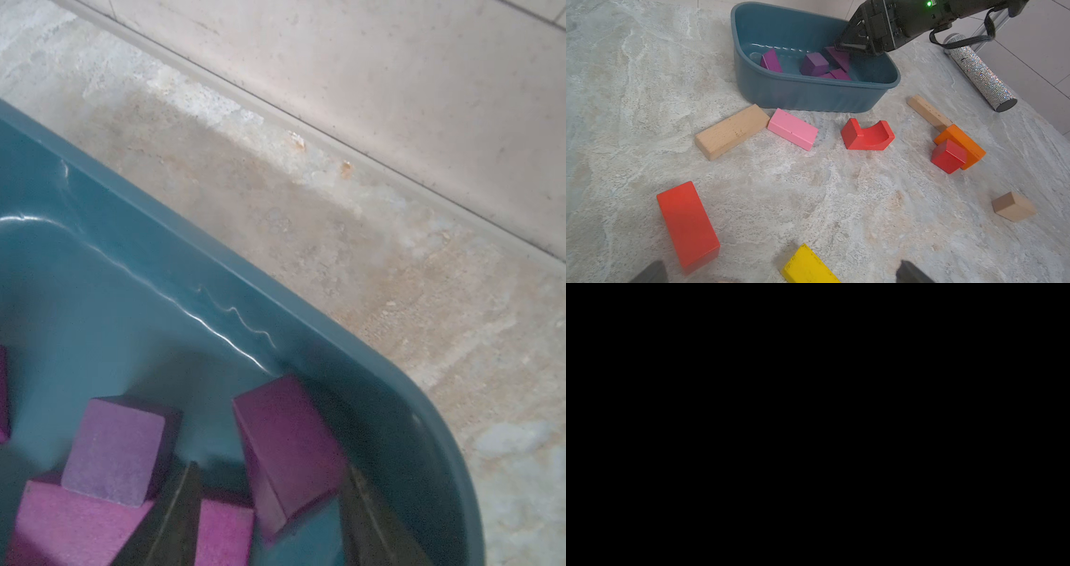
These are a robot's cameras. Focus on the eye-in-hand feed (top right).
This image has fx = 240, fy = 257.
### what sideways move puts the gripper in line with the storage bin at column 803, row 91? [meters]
0.022 meters right.

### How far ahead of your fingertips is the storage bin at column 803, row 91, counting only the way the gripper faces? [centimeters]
Approximately 24.4 centimeters.

